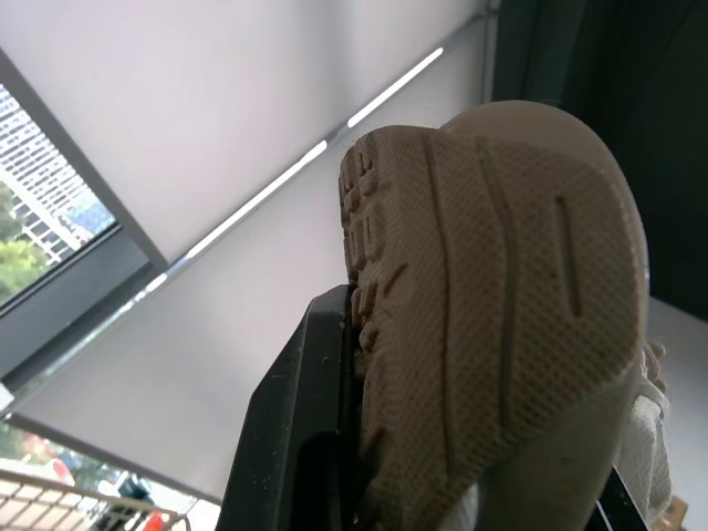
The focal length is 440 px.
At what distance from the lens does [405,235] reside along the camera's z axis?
0.064 m

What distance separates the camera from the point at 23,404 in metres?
0.835

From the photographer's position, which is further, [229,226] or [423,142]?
[229,226]

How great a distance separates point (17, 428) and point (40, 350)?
15.4 centimetres

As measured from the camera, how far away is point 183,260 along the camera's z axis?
107.2 centimetres

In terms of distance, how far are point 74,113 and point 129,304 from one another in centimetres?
42.3

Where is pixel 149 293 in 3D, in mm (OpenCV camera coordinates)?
(-480, 59, 1010)

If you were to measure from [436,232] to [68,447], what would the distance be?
1.183 meters

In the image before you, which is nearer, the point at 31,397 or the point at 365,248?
the point at 365,248

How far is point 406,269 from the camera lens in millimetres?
63

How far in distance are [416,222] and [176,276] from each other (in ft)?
3.570

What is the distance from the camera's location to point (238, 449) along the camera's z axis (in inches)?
2.39

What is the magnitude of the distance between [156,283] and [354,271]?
1057mm

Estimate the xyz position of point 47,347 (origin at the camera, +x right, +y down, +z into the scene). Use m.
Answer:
(-0.650, 0.167, 0.906)

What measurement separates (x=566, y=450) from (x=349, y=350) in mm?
34

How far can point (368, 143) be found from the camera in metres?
0.075

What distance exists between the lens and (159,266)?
3.412 ft

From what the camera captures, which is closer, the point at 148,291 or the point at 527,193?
the point at 527,193

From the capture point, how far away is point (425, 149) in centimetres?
6.6

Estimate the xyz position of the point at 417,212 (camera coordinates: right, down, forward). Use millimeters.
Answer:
(9, -8, 64)

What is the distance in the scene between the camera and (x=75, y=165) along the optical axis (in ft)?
2.640
